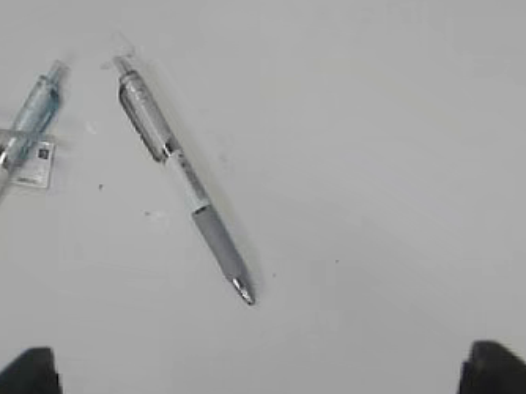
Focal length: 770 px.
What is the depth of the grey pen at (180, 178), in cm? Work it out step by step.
True span ~ 15.2 cm
Opposite edges: (114, 58), (251, 304)
Span in pixels = sqrt((251 - 114)**2 + (304 - 58)**2) = 282 px
Depth = focal length * true span / span in pixels = 770 * 15.2 / 282 = 41.5 cm
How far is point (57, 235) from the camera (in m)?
0.413
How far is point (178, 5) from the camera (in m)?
0.421
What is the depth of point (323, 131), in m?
0.406
